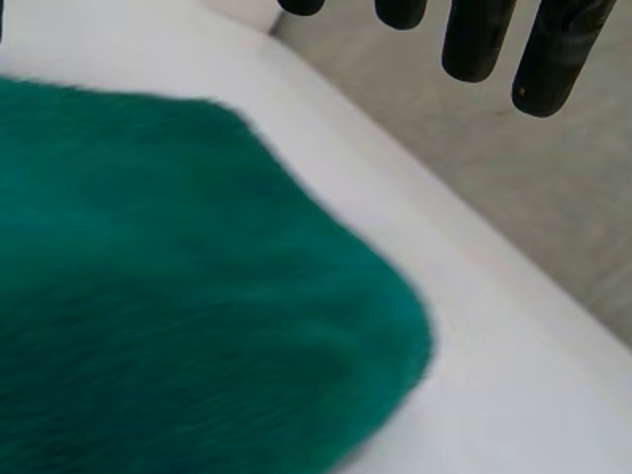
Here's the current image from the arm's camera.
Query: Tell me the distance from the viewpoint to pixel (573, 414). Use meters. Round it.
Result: 0.41
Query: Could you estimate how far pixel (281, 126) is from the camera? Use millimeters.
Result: 558
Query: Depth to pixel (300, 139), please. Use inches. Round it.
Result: 22
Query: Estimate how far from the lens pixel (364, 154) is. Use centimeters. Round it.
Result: 65
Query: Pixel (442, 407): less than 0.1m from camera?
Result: nope
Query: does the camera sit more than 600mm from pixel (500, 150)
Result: yep
